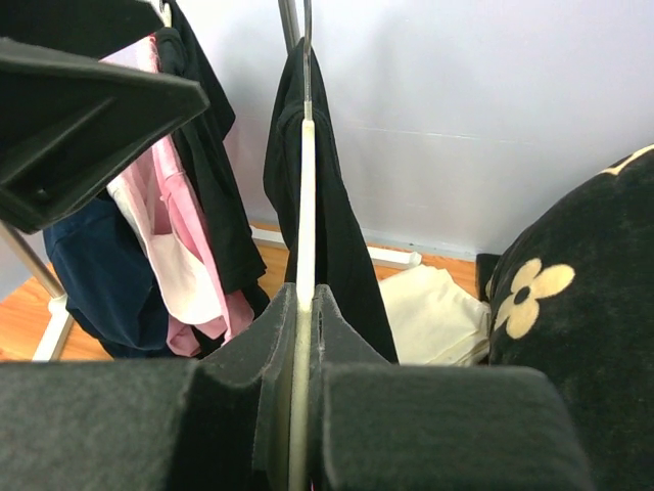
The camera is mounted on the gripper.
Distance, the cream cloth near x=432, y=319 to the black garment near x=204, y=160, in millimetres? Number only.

449

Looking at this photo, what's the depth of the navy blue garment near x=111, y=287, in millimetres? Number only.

405

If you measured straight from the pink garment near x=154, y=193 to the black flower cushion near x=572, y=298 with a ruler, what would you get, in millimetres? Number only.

449

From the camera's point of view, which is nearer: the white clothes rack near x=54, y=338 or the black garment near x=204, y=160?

black garment

